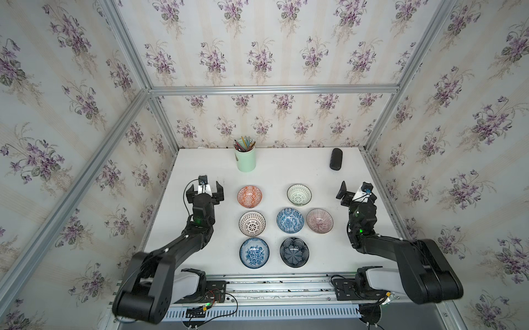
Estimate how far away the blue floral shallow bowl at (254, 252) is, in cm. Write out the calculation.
True size ≈ 11.9 cm
Opposite edges: (243, 263), (265, 242)
Size in the image = √((265 - 243)² + (263 - 242)²) = 30 px
Focal length ≈ 200 px
Distance = focal length · true size / size in the image = 200 · 11.9 / 30 = 79.3 cm
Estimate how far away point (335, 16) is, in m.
0.775
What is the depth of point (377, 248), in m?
0.589
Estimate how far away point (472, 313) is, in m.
0.661
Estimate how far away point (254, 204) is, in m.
0.970
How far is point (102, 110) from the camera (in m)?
0.715
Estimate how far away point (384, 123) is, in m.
1.104
